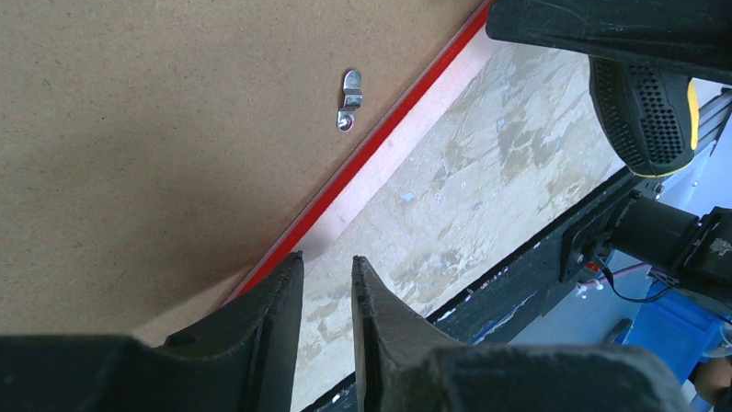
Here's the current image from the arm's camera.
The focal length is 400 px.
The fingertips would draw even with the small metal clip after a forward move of 1.8 in.
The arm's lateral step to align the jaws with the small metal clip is 0.4 in right.
